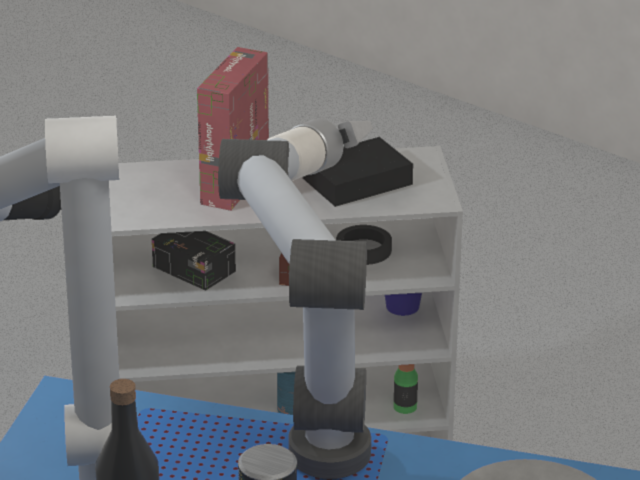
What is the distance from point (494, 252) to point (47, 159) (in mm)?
2745

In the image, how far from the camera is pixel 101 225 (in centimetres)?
249.5

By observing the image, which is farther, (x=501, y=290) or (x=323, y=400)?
(x=501, y=290)

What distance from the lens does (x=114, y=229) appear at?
3.653 metres

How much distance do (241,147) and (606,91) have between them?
2.634 meters

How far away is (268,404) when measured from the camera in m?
4.002

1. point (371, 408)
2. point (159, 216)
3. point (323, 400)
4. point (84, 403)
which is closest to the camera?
point (84, 403)

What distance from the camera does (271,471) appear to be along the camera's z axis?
8.736ft

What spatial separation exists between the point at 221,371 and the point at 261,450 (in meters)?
1.131

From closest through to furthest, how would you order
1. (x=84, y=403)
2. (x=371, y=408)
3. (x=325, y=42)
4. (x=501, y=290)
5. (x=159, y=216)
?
(x=84, y=403) → (x=159, y=216) → (x=371, y=408) → (x=501, y=290) → (x=325, y=42)

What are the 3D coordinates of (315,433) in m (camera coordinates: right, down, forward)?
(-0.006, 0.256, 2.823)

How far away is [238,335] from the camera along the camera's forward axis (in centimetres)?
392.6

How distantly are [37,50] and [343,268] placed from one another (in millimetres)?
3537

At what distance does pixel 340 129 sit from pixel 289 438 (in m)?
0.510

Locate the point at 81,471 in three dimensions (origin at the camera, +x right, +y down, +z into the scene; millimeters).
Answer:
(-297, 289, 2657)

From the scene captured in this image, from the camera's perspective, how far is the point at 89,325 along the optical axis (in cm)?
254.6

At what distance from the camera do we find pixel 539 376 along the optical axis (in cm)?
463.6

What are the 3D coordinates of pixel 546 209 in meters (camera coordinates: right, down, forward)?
(0.559, -0.075, 5.254)

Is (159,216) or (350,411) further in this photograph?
(159,216)

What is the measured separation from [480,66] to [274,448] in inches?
121.36

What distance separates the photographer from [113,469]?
251.6 centimetres

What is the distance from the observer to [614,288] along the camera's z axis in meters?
4.944
